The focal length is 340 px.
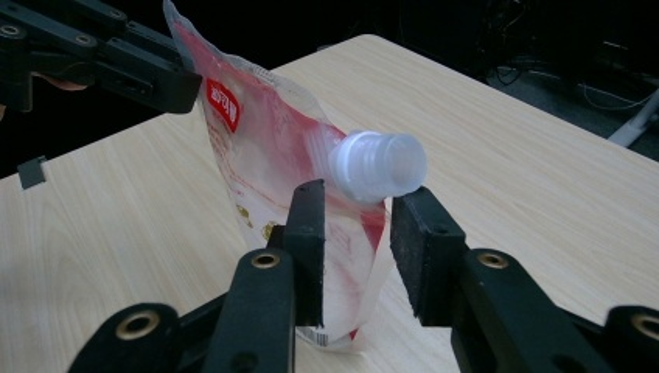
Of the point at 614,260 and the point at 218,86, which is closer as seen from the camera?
the point at 218,86

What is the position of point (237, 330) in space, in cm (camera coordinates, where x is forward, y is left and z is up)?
(4.8, 1.3, -2.0)

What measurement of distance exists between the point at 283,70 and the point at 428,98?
21.8 cm

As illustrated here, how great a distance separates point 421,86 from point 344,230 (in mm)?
394

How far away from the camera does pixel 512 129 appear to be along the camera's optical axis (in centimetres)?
40.5

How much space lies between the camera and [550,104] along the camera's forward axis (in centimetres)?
150.5

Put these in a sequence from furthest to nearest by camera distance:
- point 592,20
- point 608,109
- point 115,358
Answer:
point 608,109, point 592,20, point 115,358

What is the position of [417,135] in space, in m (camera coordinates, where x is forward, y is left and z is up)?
(0.401, -0.105, 0.060)

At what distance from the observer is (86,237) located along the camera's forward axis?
0.314 m

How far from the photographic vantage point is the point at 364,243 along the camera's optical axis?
0.437 ft

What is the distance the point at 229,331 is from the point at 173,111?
14.6 cm

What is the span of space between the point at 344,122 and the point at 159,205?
0.230 metres

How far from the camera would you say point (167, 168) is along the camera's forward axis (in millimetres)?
373

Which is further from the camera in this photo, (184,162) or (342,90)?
(342,90)

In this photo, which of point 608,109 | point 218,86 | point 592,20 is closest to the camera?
point 218,86

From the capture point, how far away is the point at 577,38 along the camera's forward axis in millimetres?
1408

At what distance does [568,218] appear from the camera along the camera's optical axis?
0.316 meters

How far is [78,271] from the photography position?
0.290m

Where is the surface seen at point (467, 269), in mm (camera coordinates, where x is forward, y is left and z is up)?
(68, -28, -17)

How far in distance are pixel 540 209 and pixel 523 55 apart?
1.738 metres

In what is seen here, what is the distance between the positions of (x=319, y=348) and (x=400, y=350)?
2.29 inches

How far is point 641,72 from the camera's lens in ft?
5.033

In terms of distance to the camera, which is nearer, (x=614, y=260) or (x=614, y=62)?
(x=614, y=260)
